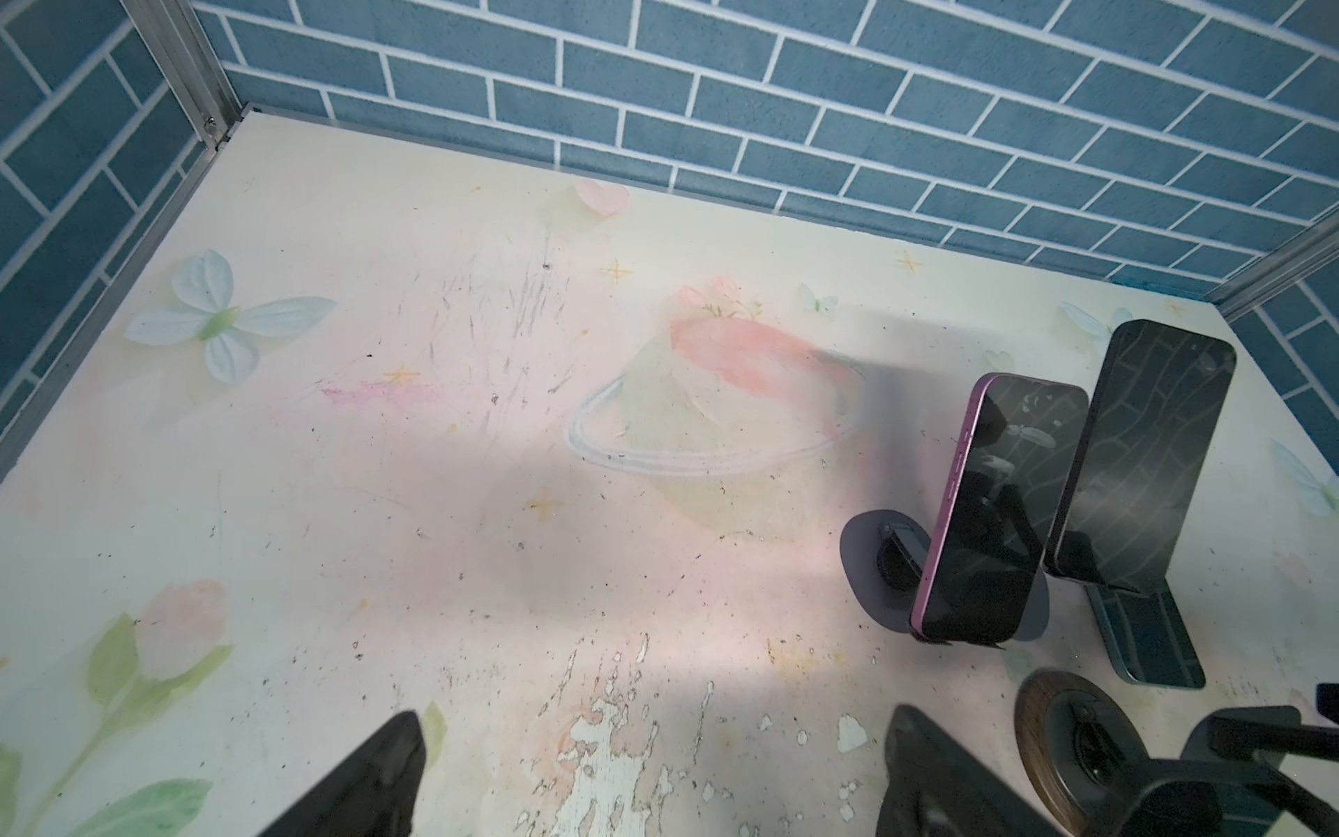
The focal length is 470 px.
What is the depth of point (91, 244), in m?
0.362
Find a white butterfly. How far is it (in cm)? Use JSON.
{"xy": [202, 318], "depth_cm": 32.8}
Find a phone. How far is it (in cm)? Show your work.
Location: (1025, 413)
Opposite edges: (963, 640), (1035, 379)
Span in pixels = sqrt((1035 - 963)**2 + (640 - 379)**2) = 271 px
True span ~ 14.6 cm
Distance = focal length * true span / span in pixels = 470 * 14.6 / 271 = 25.3 cm
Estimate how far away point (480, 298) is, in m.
0.383
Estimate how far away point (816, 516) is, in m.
0.351
